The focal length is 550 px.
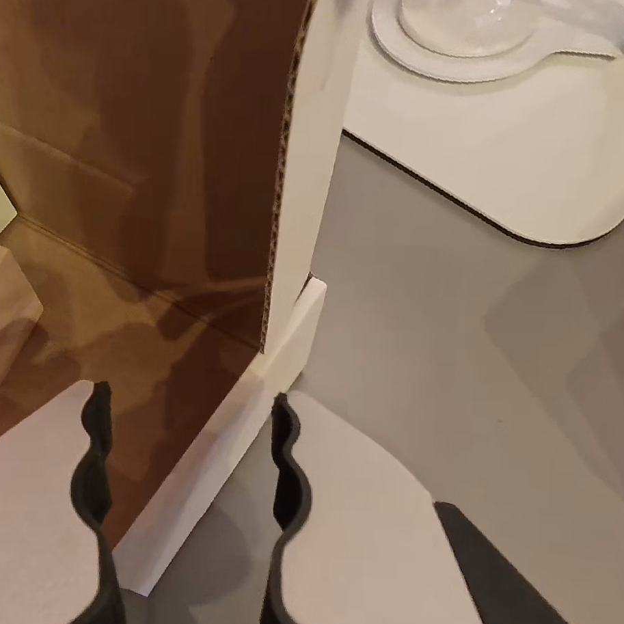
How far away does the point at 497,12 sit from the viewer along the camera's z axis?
1.021 feet

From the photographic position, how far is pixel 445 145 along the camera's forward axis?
27.7cm

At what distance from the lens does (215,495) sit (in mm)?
184

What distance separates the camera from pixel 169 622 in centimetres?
15.9

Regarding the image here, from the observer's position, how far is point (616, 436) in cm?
21.4

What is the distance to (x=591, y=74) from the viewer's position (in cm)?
30.4

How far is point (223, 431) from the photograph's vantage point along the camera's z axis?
14.6cm

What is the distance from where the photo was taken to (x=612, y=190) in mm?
270

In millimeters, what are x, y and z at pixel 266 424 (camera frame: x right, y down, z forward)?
(-20, 44, 201)

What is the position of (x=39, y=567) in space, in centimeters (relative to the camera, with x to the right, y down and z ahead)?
(-3.8, 3.6, 6.5)

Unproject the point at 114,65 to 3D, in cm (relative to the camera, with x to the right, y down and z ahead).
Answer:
(-5.4, -6.0, 15.1)

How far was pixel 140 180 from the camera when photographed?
7.02 inches
